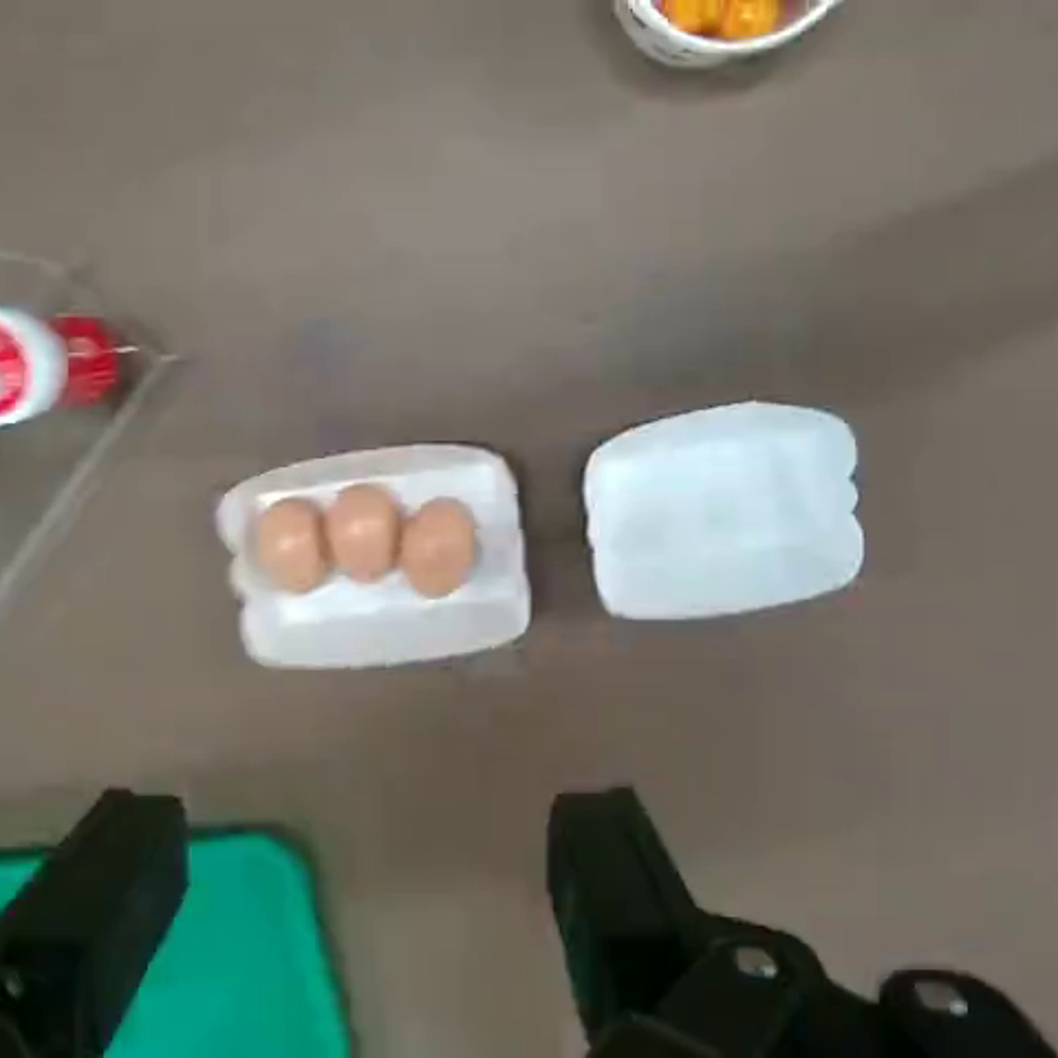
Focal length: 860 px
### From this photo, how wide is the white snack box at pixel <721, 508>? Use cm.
14.6 cm

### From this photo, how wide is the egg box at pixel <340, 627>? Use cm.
17.4 cm

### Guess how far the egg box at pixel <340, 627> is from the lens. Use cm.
51.6 cm

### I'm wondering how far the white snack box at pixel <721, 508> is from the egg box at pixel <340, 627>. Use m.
0.231 m

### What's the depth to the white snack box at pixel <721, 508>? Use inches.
18.7 in

